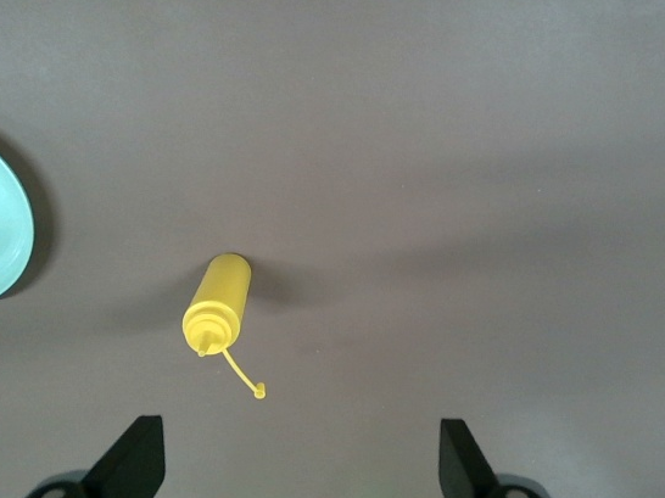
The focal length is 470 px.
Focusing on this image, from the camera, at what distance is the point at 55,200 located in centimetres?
48.6

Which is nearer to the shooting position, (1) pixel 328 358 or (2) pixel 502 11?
(2) pixel 502 11

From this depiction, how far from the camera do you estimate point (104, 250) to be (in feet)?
1.659

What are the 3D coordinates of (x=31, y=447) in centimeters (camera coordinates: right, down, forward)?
(-37.1, 24.5, 57.4)

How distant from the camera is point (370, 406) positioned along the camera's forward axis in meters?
0.595

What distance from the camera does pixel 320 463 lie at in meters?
0.618

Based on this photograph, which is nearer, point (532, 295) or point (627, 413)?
point (532, 295)

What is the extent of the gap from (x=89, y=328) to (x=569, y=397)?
0.608 metres

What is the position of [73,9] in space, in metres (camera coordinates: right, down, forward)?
(-0.238, -0.220, 0.435)

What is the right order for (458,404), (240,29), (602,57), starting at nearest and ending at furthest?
1. (240,29)
2. (602,57)
3. (458,404)

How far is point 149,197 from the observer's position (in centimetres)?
49.3

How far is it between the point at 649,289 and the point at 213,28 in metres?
0.584

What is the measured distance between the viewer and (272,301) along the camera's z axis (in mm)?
539

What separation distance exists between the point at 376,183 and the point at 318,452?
0.360 metres

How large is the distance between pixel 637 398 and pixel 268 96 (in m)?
0.618

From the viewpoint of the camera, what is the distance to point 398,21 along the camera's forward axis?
0.460 m

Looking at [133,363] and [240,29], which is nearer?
[240,29]

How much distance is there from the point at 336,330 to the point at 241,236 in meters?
0.157

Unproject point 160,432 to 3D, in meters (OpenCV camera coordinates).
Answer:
(-0.055, 0.059, 0.150)

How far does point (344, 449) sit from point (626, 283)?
0.415 meters

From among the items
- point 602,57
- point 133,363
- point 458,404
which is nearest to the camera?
point 602,57

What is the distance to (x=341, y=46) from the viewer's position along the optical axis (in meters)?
0.463

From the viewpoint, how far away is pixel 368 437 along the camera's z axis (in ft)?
2.005
